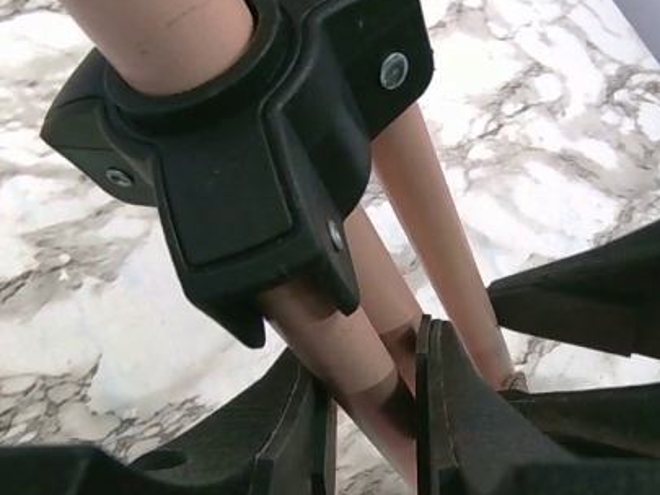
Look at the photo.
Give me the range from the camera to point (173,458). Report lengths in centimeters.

Depth: 7.4 centimeters.

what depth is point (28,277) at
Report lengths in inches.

About 12.6 inches.

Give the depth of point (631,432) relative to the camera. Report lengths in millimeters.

128 millimeters or so.

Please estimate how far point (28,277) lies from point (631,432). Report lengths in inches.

Around 11.2 inches, point to point.

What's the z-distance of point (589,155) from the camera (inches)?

20.3 inches from the camera.

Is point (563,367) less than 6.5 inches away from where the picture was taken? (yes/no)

no

